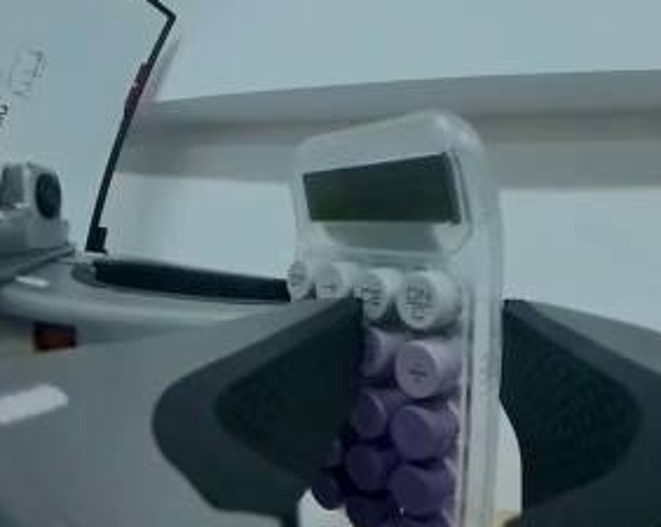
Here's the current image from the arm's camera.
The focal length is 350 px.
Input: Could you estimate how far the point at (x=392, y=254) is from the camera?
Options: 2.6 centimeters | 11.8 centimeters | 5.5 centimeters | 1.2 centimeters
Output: 11.8 centimeters
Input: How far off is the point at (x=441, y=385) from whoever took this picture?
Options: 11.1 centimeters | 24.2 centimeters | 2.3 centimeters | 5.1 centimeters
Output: 11.1 centimeters
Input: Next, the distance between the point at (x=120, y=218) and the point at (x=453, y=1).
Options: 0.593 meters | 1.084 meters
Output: 1.084 meters
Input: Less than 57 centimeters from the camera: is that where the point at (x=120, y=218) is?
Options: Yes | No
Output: No
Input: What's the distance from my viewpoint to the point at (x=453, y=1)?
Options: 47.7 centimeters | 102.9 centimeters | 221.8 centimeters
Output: 47.7 centimeters
